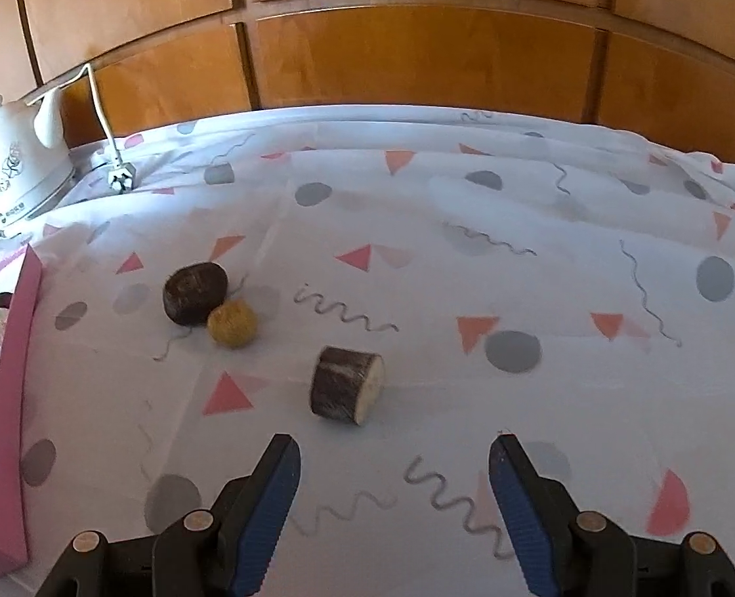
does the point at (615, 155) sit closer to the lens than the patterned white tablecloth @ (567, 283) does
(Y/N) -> N
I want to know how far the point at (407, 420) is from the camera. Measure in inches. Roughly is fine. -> 7 in
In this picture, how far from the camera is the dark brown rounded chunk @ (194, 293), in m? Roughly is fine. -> 0.22 m
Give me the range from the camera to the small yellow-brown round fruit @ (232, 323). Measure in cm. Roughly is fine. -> 20 cm
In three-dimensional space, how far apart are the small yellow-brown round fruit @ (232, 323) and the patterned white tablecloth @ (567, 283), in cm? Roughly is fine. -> 20 cm
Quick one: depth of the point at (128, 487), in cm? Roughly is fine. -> 15 cm
